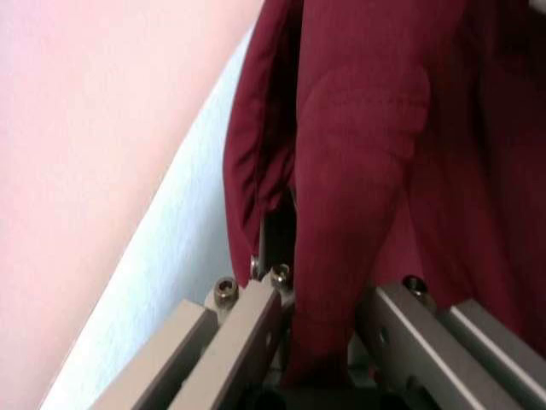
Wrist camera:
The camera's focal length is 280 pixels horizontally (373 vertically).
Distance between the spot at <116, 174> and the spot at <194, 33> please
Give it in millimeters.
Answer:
204 mm
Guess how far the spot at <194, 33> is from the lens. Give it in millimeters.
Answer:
436 mm
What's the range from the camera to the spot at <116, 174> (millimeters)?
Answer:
370 mm
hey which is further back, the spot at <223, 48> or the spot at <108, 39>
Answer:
the spot at <223, 48>
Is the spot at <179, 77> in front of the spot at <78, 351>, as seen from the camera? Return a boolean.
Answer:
false
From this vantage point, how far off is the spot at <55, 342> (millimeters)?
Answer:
329 mm
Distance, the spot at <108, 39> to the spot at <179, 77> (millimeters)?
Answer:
103 mm
